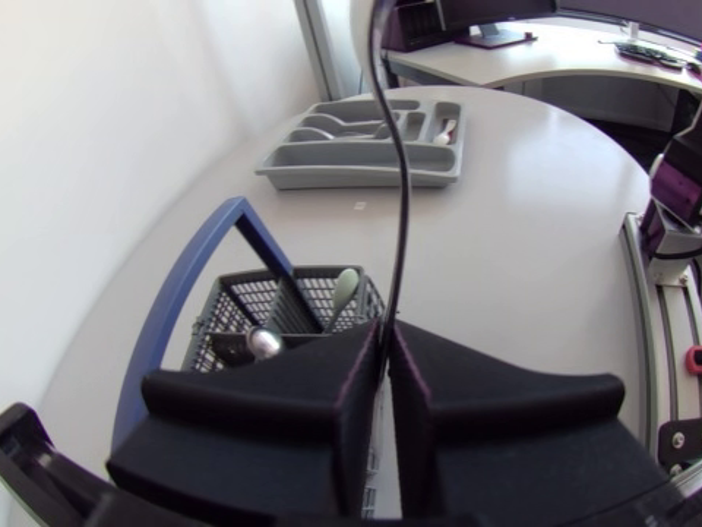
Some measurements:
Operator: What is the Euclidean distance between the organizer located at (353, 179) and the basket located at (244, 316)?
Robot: 0.297 metres.
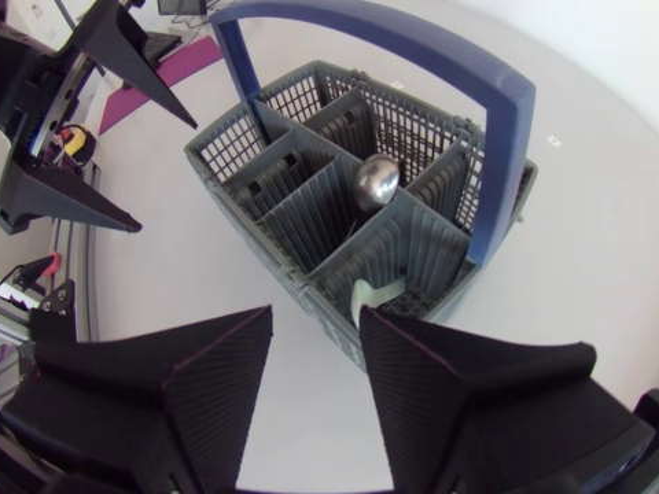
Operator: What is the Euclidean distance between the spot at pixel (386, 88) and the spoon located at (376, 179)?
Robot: 0.099 metres.
